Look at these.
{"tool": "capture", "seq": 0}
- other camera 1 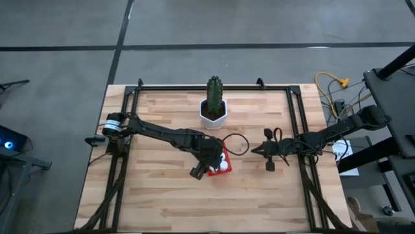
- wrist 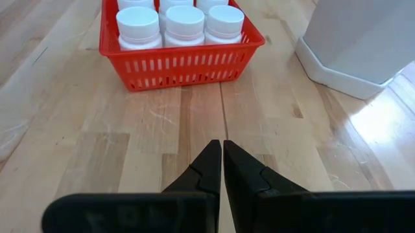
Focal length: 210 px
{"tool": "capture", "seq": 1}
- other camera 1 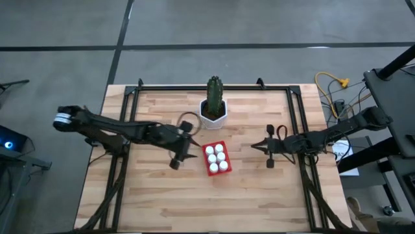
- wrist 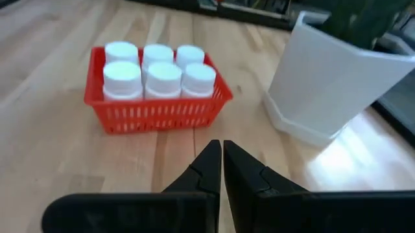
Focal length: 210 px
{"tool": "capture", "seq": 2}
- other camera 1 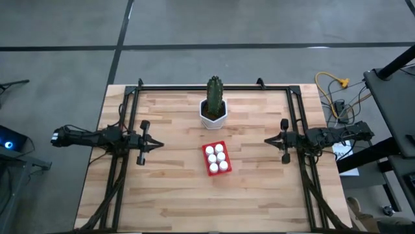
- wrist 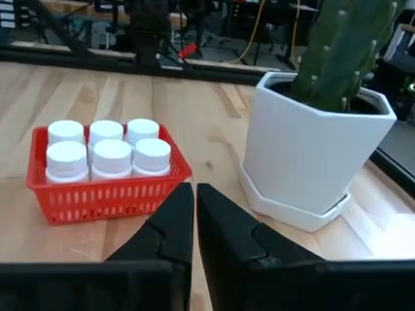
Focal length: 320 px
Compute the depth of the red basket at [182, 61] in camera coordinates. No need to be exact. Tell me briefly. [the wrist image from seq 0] Roughly 8 inches from the viewpoint.
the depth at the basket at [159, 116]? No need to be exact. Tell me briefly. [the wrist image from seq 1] The camera is 9 inches from the basket at [159, 116].
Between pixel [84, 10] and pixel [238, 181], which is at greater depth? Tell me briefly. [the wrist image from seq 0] Pixel [84, 10] is the farther one.
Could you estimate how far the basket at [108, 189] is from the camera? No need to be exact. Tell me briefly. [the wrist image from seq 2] Somewhere near 11 inches.
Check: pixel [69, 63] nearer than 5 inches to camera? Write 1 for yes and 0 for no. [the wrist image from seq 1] 0
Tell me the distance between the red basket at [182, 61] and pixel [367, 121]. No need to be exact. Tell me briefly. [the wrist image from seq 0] roughly 8 inches
